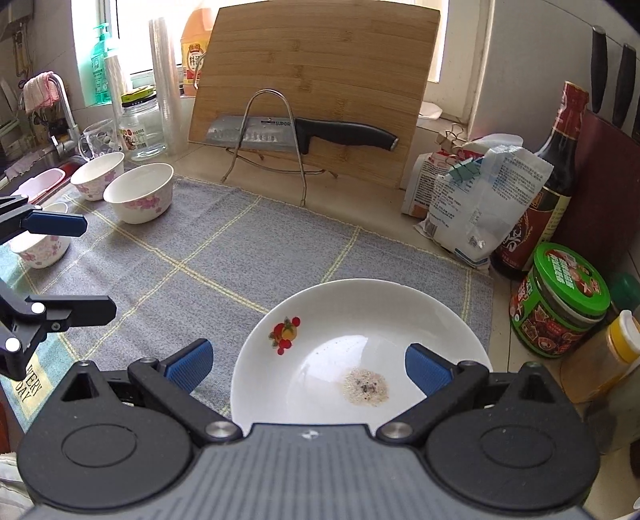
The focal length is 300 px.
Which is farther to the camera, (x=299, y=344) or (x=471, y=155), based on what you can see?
(x=471, y=155)

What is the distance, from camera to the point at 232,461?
1.80 inches

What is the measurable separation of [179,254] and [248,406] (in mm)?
212

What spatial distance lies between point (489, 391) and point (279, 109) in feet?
1.257

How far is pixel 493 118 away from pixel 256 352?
386mm

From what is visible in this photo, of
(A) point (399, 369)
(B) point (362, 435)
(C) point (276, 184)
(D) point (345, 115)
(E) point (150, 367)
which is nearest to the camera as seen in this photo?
(B) point (362, 435)

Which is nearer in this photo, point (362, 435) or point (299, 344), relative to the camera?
point (362, 435)

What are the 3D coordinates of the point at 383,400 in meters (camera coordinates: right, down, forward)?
(0.051, 0.090, 0.193)

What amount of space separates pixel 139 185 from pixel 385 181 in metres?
0.355

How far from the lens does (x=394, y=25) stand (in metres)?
0.254

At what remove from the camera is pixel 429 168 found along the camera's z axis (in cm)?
33.7

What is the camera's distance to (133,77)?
0.610 meters

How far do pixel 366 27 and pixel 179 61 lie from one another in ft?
1.339

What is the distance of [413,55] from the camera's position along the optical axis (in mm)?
261

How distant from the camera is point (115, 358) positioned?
0.222 metres

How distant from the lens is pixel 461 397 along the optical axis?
6.7 cm

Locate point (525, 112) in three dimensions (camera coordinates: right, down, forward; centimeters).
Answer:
(27.0, -20.4, 26.0)

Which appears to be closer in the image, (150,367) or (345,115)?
(150,367)

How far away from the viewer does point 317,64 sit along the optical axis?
1.025ft

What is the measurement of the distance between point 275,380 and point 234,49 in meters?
0.452

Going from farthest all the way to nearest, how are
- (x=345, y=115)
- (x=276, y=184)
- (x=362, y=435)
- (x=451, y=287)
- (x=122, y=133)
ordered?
(x=122, y=133) > (x=276, y=184) > (x=345, y=115) > (x=451, y=287) > (x=362, y=435)

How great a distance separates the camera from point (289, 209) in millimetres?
381

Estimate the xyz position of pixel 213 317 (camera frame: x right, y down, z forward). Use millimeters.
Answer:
(-90, 40, 263)
